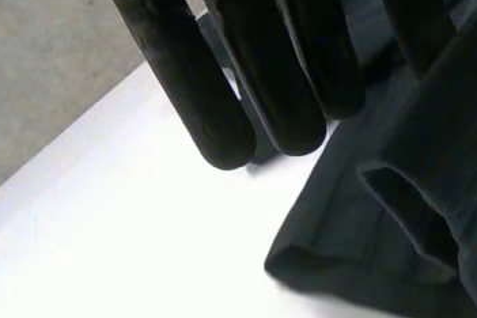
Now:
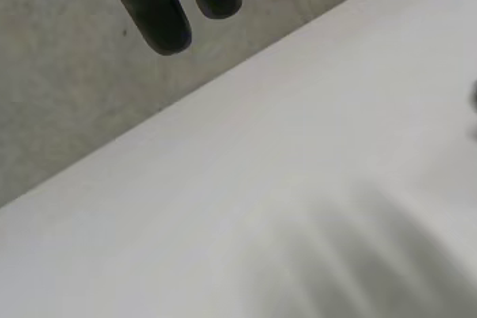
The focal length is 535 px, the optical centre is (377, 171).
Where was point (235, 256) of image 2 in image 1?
[214, 167]
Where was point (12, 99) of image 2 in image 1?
[6, 75]
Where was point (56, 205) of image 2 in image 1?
[63, 159]
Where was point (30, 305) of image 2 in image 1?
[61, 233]
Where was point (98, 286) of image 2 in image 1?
[112, 209]
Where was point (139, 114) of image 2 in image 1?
[118, 73]
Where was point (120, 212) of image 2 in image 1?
[118, 154]
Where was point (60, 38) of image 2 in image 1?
[36, 15]
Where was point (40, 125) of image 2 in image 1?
[34, 95]
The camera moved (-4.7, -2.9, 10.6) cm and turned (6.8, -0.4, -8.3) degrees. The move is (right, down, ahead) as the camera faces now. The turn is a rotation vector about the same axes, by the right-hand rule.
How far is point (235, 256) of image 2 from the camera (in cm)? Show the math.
Match in image 1: (214, 167)
Lens distortion: small
With the camera's turn undone = (214, 167) rotated by (-6.8, 0.4, 8.3) degrees = (215, 207)
Shift in y = 207 - 256 = -49 px
Pixels from centre = 207 - 171 = 36 px
Depth = (focal length * move down - pixels from centre * move ahead) / shift = (535 * (-2.9) - 36 * 10.6) / (-49) = (-1551.5 - 381.6) / (-49) = -1933.1 / (-49) = 39.5 cm
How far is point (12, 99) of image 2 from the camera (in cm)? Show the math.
Match in image 1: (6, 75)
Lens distortion: too large to triangulate
Depth by eye ~ 59.9 cm
